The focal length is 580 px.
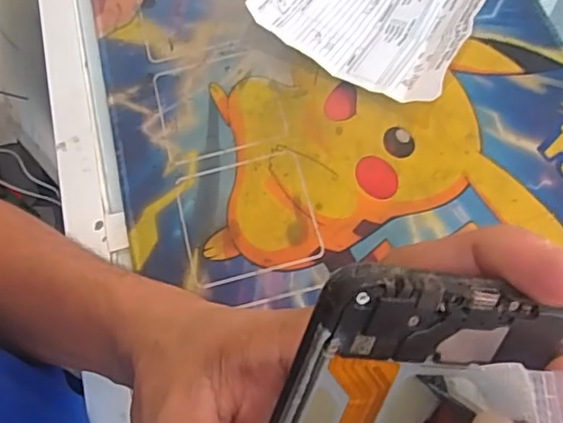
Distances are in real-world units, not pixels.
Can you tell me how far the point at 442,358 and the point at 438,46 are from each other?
0.286 m

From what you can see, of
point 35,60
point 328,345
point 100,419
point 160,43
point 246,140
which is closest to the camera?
point 328,345

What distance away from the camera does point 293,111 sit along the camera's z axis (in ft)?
1.250

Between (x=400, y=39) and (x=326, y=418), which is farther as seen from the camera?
(x=400, y=39)

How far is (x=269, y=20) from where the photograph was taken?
1.294 ft

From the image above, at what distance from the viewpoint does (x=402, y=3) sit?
406 mm

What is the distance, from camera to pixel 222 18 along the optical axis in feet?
1.359

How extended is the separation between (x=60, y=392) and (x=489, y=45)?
0.339 metres

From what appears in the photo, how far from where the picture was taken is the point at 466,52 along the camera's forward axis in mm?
393

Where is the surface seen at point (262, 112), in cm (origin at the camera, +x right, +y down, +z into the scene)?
(-1.2, -6.4, 38.2)

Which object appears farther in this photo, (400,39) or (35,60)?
(35,60)

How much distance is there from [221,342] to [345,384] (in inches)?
2.33

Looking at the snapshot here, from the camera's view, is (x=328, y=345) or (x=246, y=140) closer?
(x=328, y=345)

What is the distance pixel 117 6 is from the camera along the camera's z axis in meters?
0.428

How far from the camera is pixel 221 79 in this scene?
1.293 ft

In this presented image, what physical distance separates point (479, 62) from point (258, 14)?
5.89 inches

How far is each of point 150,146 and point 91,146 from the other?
4.2cm

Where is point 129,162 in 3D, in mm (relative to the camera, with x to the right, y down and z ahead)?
(-97, -31, 370)

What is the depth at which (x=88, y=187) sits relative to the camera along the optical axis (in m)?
0.368

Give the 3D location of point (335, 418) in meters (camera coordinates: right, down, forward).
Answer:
(0.013, 0.051, 0.140)

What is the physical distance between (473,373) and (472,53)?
1.015 feet

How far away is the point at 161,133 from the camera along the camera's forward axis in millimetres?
378

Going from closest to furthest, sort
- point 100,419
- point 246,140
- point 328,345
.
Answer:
point 328,345 → point 100,419 → point 246,140
